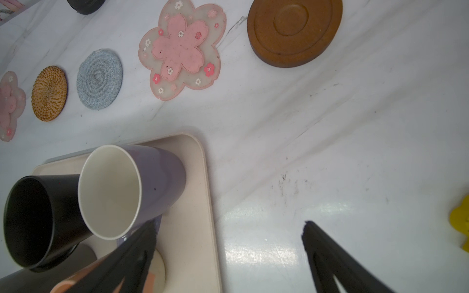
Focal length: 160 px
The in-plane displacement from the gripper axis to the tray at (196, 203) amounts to 1.7 inches left and 3.6 inches down.
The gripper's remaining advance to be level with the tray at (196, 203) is 4.1 inches.
